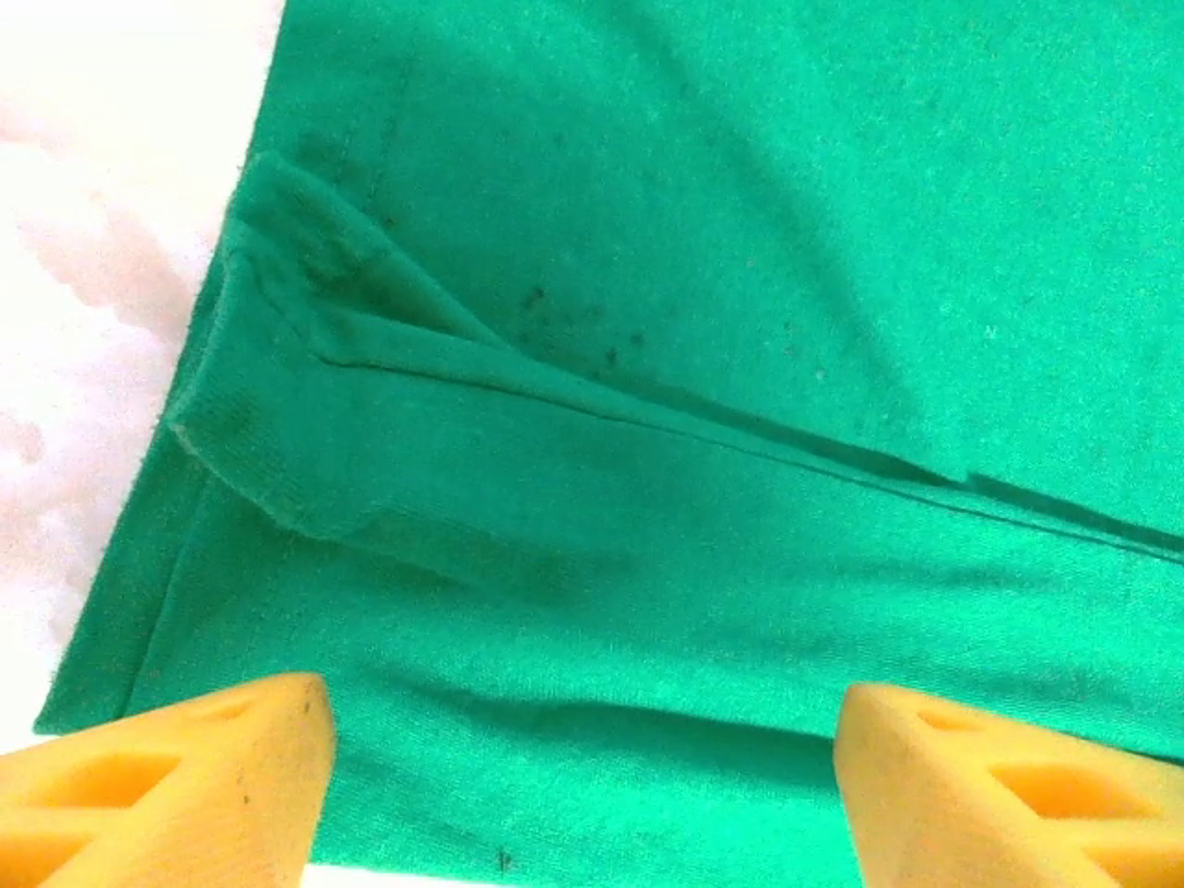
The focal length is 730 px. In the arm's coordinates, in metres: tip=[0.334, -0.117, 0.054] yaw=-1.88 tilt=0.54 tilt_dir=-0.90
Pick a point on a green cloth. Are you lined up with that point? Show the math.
Green cloth: pixel (672, 370)
Spot straight below the gripper: (521, 644)
Gap right in the picture ~ 0.028 m
Gap up in the picture ~ 0.049 m
Picture right, in the arm's axes = (cos(yaw), sin(yaw)) = (cos(-1.88), sin(-1.88)) = (-0.304, -0.953)
Picture up, in the arm's axes = (-sin(yaw), cos(yaw)) = (0.953, -0.304)
Move = gap right * picture right + gap up * picture up = 0.028 * (-0.304, -0.953) + 0.049 * (0.953, -0.304) = (0.038, -0.042) m
Goal = tip + move = (0.334, -0.117) + (0.038, -0.042) = (0.372, -0.159) m
Length of the move = sqrt(0.038**2 + (-0.042)**2) = 0.057 m
Lined up (within 0.02 m)? 0.057 >= 0.02, so no
